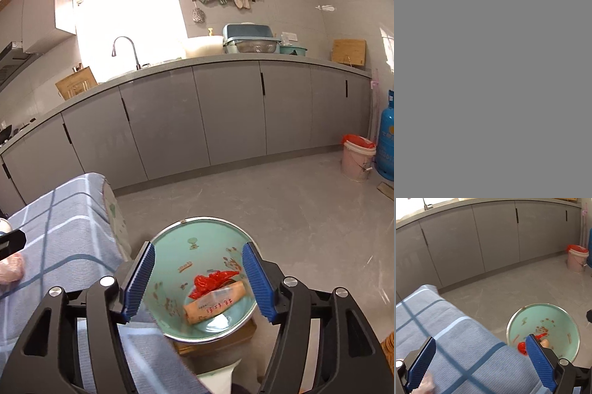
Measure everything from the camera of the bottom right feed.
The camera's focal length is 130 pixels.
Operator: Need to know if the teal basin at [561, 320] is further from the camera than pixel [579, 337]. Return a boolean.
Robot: True
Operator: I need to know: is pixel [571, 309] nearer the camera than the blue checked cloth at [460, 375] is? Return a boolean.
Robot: False
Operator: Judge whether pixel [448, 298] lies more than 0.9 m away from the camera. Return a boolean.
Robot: True
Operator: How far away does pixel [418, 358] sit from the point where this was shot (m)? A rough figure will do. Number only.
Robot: 0.07
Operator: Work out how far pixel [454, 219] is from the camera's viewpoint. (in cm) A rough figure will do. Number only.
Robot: 86
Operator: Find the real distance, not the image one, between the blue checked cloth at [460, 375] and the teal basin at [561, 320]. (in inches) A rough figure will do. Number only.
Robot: 14
